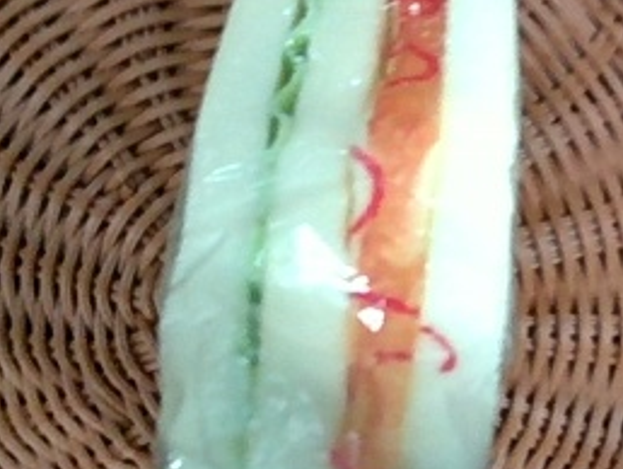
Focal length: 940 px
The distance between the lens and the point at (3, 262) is 9 inches.
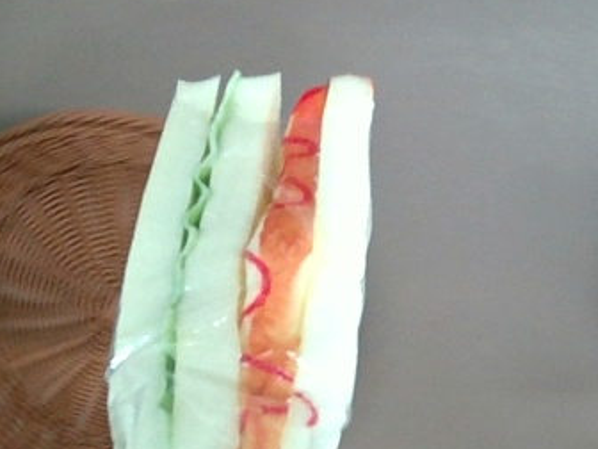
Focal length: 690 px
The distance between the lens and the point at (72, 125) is 17 inches.
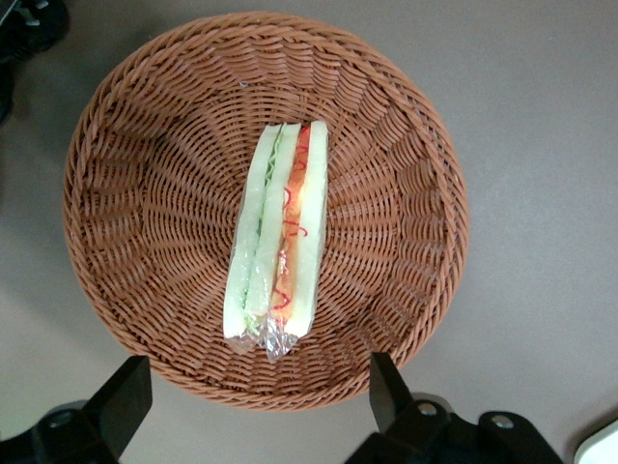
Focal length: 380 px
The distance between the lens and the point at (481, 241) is 12 inches.
